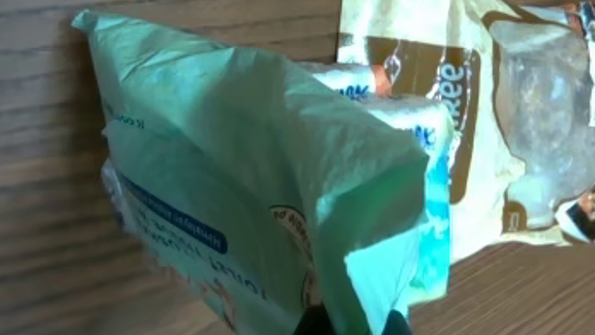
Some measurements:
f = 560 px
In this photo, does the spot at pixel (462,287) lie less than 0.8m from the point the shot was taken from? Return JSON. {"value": true}
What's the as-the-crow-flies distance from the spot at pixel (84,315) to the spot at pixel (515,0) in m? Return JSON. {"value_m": 0.257}
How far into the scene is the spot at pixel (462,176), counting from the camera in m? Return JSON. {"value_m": 0.262}
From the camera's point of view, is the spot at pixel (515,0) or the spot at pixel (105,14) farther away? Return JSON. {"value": "spot at pixel (515,0)"}
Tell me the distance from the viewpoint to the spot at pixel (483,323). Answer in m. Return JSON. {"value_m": 0.331}
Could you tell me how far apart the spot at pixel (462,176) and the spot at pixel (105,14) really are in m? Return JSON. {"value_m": 0.172}
